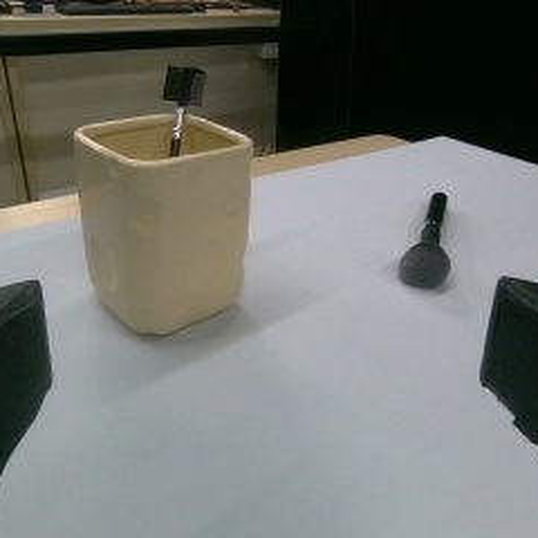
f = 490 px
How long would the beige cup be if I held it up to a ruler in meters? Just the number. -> 0.136
